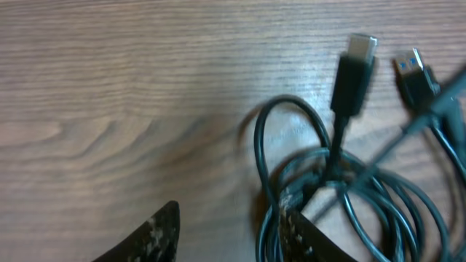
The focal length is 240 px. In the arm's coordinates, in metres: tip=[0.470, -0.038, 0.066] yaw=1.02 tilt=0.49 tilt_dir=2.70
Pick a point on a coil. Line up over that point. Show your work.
Coil: at (378, 196)
Where the gripper would land: (237, 184)
Offset right in the image ≈ 0.091 m
Offset up in the image ≈ -0.006 m
Image right, in the arm's axes = (cos(yaw), sin(yaw)) = (cos(1.02), sin(1.02)) = (0.523, 0.852)
Image up, in the arm's axes = (-sin(yaw), cos(yaw)) = (-0.852, 0.523)
Move = offset right × image right + offset up × image up = 0.091 × (0.523, 0.852) + (-0.006) × (-0.852, 0.523) = (0.053, 0.074) m
New position = tip + move = (0.470, -0.038) + (0.053, 0.074) = (0.523, 0.036) m
Distance to move = √(0.053² + 0.074²) = 0.091 m
Lined up before the move (within 0.02 m)? 0.091 ≥ 0.02, so no
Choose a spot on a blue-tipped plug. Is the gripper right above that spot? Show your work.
Blue-tipped plug: at (413, 67)
Where the gripper would land: (237, 184)
Offset right in the image ≈ 0.114 m
Offset up in the image ≈ 0.077 m
Image right, in the arm's axes = (cos(yaw), sin(yaw)) = (cos(1.02), sin(1.02)) = (0.523, 0.852)
Image up, in the arm's axes = (-sin(yaw), cos(yaw)) = (-0.852, 0.523)
Move = offset right × image right + offset up × image up = 0.114 × (0.523, 0.852) + 0.077 × (-0.852, 0.523) = (-0.006, 0.137) m
New position = tip + move = (0.470, -0.038) + (-0.006, 0.137) = (0.464, 0.099) m
Distance to move = √((-0.006)² + 0.137²) = 0.137 m
Lined up (within 0.02 m)? 0.137 ≥ 0.02, so no
